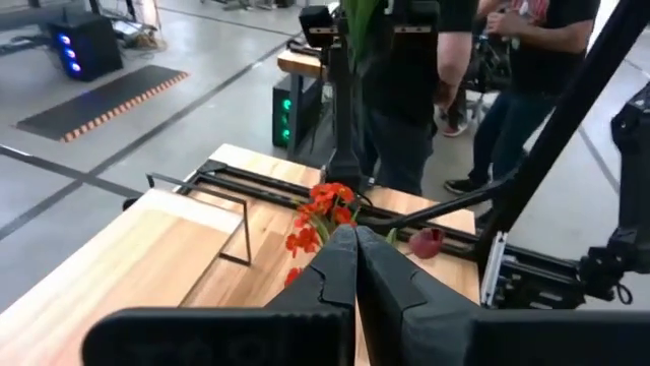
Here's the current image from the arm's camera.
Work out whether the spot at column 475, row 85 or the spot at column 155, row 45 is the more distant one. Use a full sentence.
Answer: Of the spot at column 475, row 85 and the spot at column 155, row 45, the one with the larger depth is the spot at column 155, row 45.
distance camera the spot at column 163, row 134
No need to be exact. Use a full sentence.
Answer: The z-distance from the camera to the spot at column 163, row 134 is 8 ft.
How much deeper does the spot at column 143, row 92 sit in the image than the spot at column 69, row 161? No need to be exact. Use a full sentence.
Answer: The spot at column 143, row 92 is farther from the camera than the spot at column 69, row 161 by 3 ft.
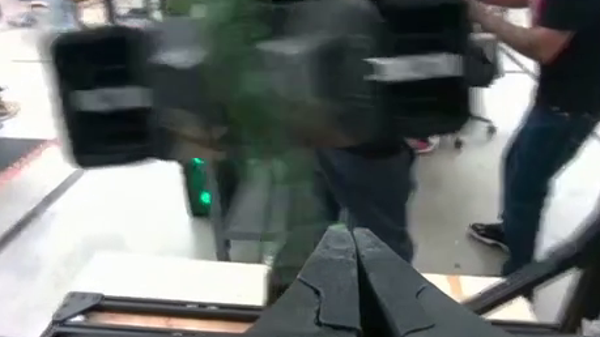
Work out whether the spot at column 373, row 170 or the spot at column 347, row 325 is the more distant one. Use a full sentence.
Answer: Of the spot at column 373, row 170 and the spot at column 347, row 325, the one with the larger depth is the spot at column 373, row 170.
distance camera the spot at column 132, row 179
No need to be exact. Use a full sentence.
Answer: The z-distance from the camera to the spot at column 132, row 179 is 9 ft.
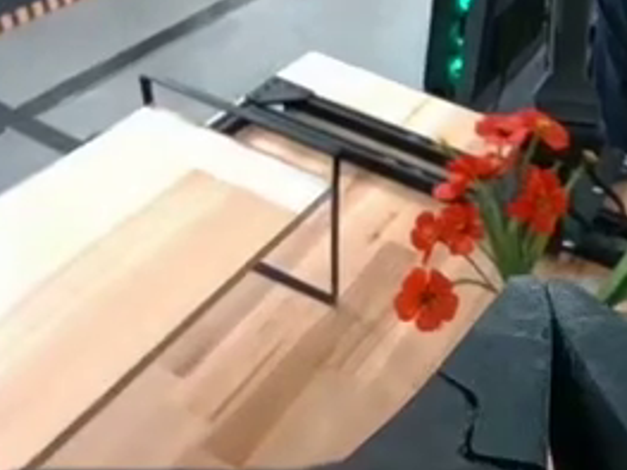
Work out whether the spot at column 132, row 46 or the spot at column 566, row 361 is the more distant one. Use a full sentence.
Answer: Of the spot at column 132, row 46 and the spot at column 566, row 361, the one with the larger depth is the spot at column 132, row 46.
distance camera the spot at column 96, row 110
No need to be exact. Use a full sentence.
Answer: The z-distance from the camera to the spot at column 96, row 110 is 8 ft.
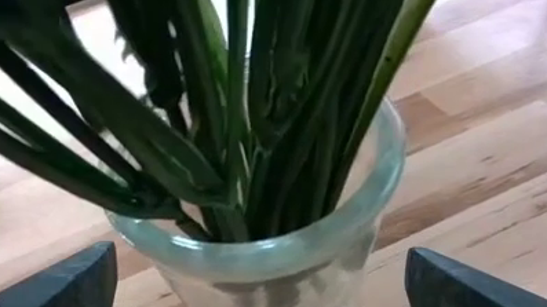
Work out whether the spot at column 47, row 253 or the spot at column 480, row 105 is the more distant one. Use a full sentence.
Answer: Of the spot at column 47, row 253 and the spot at column 480, row 105, the one with the larger depth is the spot at column 480, row 105.
